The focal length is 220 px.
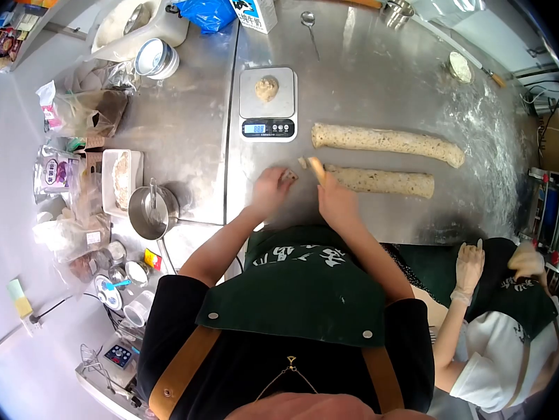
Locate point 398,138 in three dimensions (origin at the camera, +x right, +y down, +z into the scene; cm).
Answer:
(30.5, -17.9, 46.4)

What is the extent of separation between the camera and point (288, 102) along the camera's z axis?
1.556 ft

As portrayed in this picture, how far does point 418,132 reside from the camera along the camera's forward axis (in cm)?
48.5

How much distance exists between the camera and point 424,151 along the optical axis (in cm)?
46.5

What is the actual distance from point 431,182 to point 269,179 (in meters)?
0.439

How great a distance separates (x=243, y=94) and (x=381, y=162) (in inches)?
16.20

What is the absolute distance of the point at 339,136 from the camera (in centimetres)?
48.1

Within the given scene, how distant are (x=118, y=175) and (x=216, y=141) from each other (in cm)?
36.2

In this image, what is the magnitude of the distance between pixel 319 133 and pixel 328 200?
0.176 metres

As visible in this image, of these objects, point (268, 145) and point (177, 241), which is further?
point (177, 241)

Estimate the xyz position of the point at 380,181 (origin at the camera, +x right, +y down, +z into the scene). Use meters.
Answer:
(0.252, -0.071, 0.492)

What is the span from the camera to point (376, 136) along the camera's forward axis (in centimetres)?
47.5

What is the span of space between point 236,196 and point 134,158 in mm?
343

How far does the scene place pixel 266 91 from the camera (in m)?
0.439

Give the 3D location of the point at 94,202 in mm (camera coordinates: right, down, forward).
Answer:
(-709, -33, 597)

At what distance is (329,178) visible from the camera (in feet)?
1.368

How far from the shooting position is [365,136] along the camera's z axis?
18.79 inches

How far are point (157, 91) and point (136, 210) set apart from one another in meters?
0.385

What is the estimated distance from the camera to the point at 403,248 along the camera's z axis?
30.12 inches
